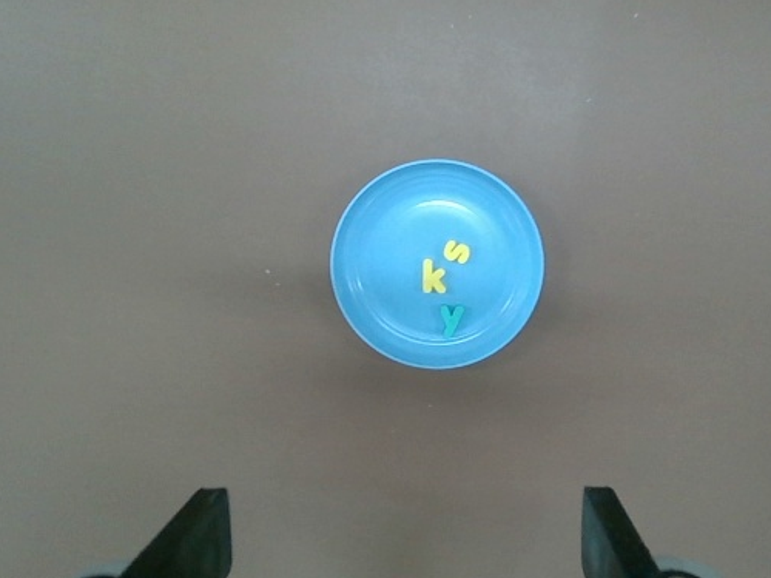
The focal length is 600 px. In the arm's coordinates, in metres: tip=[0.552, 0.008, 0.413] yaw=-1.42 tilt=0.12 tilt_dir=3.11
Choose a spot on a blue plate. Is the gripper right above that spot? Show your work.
Blue plate: at (435, 245)
Where the gripper would land: (444, 250)
Error right in the image ≈ -0.007 m
Error up in the image ≈ 0.004 m
Image right, in the arm's axes = (cos(yaw), sin(yaw)) = (cos(-1.42), sin(-1.42)) = (0.150, -0.989)
Image up, in the arm's axes = (-sin(yaw), cos(yaw)) = (0.989, 0.150)
Move = error right × image right + error up × image up = -0.007 × (0.150, -0.989) + 0.004 × (0.989, 0.150) = (0.003, 0.008) m
Goal = tip + move = (0.552, 0.008) + (0.003, 0.008) = (0.555, 0.016) m
Length of the move = √(0.003² + 0.008²) = 0.009 m
Lined up (within 0.02 m)? 0.009 < 0.02, so yes
